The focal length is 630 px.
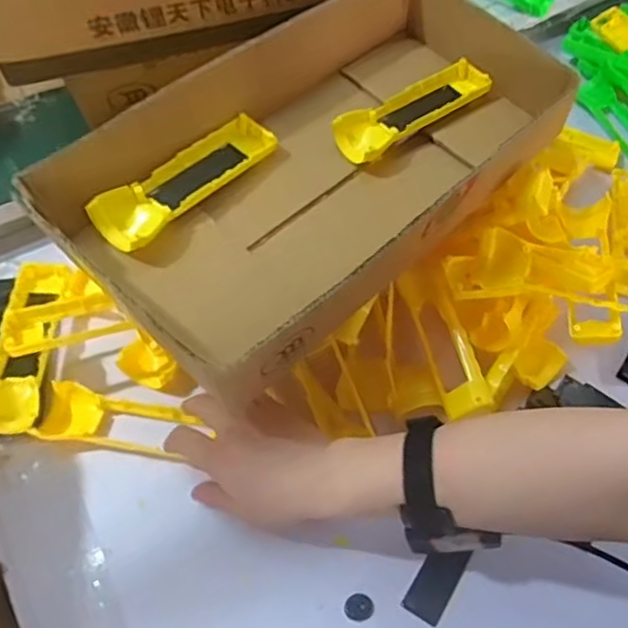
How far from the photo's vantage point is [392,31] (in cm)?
64.0

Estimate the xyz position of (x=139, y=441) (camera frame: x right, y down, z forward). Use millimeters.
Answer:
(-141, 108, 552)

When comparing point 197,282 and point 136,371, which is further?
point 136,371

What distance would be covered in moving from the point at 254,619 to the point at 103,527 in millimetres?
141

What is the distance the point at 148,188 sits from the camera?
1.719ft

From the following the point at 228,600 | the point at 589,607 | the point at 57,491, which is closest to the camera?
the point at 589,607

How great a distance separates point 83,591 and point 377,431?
257mm

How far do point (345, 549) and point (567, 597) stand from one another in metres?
0.177

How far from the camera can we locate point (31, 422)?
562 mm

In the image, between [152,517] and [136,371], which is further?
[136,371]

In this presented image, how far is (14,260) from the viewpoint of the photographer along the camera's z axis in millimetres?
682

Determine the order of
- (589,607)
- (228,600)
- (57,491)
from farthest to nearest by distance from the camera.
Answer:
(57,491), (228,600), (589,607)

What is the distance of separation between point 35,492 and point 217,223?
26.4 centimetres

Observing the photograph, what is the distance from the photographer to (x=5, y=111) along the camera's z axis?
2.346ft

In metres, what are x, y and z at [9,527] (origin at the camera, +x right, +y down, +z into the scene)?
(-0.236, 0.171, 0.533)

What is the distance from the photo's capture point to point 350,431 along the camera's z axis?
53.9 cm

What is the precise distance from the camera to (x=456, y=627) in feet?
1.502

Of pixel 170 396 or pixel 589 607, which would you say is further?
pixel 170 396

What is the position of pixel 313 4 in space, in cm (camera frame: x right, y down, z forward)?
(0.5, -28.5, 59.6)

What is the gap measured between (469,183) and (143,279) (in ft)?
0.843

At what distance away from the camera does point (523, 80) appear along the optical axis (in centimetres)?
57.1

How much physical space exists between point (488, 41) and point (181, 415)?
0.439 m

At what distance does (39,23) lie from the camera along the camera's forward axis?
0.544m
